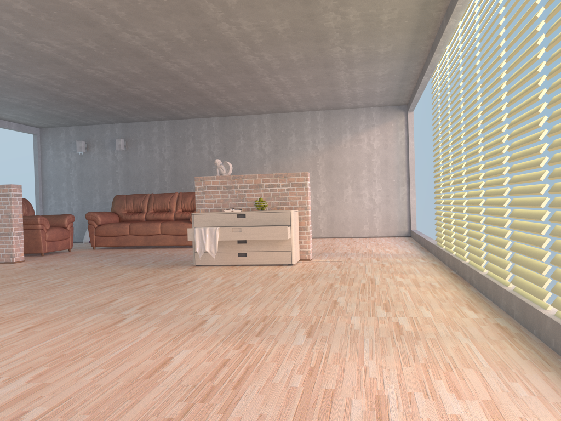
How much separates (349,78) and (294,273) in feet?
11.5

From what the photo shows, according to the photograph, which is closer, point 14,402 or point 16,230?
point 14,402

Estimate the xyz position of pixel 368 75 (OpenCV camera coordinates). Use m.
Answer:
(1.26, -1.91, 6.90)

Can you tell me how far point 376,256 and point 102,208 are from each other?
651cm

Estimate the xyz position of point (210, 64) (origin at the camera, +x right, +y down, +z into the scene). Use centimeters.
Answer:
(-88, -184, 614)

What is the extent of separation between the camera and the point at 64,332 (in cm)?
272

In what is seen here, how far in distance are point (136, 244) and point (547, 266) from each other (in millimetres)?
6980

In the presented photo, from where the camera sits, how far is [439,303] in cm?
317

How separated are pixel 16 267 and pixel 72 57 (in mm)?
2643

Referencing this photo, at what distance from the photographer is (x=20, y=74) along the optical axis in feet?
20.8

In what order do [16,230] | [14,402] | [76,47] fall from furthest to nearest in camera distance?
[16,230]
[76,47]
[14,402]

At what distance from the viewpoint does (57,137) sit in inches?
408

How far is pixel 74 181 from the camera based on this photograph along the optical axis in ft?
33.9

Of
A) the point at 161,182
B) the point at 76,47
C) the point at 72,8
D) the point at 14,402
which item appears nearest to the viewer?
the point at 14,402

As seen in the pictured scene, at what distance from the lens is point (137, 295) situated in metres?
3.81

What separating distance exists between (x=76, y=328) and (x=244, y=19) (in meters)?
3.24

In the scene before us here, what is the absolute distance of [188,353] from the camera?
2.26 metres

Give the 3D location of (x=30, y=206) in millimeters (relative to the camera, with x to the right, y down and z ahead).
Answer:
(-4184, -69, 8127)

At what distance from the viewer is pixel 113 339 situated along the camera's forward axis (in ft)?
8.37

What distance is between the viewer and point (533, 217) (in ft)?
7.94

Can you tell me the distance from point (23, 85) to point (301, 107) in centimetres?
454

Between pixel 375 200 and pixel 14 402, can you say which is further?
pixel 375 200

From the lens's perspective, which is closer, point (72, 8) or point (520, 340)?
point (520, 340)
